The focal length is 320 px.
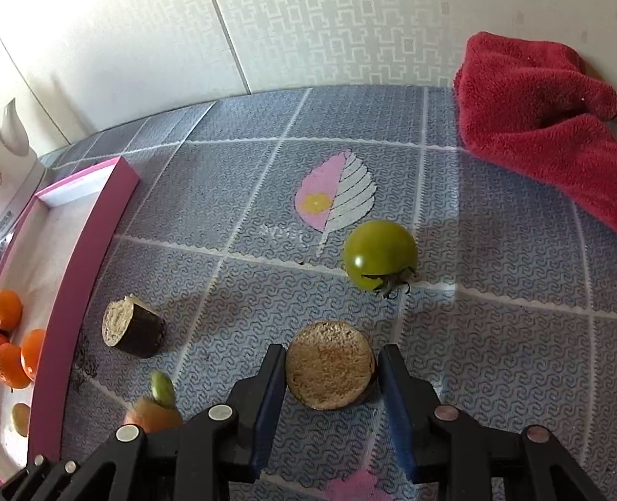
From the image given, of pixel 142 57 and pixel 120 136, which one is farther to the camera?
pixel 120 136

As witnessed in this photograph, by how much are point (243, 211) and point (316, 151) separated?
0.07 metres

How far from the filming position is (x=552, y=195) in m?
0.15

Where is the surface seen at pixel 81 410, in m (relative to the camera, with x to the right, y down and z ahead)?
(-0.152, 0.100, 0.146)

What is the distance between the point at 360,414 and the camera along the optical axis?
0.12m

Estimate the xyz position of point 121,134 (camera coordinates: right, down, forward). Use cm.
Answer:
(-24.2, -15.1, 33.4)

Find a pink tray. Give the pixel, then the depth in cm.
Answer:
(98, 239), 20.5 cm

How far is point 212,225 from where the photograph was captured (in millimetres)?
198

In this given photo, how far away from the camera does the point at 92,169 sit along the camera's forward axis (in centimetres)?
24.4

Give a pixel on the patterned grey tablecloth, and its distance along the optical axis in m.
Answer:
[519,347], 0.114 m

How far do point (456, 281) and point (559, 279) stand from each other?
0.06 m

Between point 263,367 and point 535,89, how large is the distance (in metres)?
0.20

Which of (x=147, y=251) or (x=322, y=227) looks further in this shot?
(x=147, y=251)

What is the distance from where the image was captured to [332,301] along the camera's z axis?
0.15 m

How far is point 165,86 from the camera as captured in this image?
306 mm

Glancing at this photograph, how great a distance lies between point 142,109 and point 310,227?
32.2 cm

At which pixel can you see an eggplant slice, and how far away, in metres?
[330,365], 0.106 metres

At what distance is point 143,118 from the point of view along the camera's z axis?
33.9cm

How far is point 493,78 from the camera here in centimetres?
14.1

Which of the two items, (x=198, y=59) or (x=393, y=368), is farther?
(x=198, y=59)

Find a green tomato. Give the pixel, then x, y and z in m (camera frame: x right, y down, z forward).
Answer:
(380, 255), at (0.029, 0.002, 0.126)

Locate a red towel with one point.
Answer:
(596, 152)
